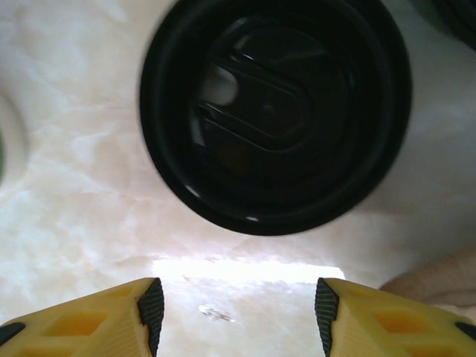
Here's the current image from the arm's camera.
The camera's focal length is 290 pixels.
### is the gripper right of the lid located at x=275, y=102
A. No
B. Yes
A. No

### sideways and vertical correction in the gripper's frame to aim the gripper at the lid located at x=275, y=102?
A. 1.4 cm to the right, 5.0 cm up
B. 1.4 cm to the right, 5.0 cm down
A. 1.4 cm to the right, 5.0 cm up

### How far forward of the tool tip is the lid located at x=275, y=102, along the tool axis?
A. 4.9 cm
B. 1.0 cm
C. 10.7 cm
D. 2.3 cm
A. 4.9 cm

